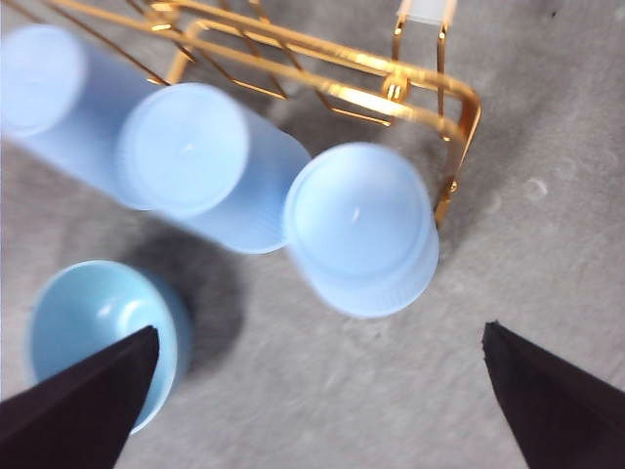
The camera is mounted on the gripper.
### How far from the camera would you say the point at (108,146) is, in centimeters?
22.7 cm from the camera.

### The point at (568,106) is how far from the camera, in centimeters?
I'd say 27.9 cm.

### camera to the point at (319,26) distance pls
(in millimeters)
The point at (319,26) sits about 322 mm away.

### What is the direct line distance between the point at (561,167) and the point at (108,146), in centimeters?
approx 26.5 cm

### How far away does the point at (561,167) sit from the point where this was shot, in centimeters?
About 27.9 cm from the camera.

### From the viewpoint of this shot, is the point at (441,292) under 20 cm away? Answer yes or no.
No.

